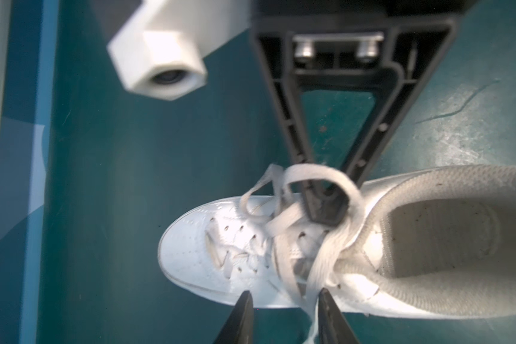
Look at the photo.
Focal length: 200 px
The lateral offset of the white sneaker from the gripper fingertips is 145 mm to the right.
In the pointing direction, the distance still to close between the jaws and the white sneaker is 44 mm.
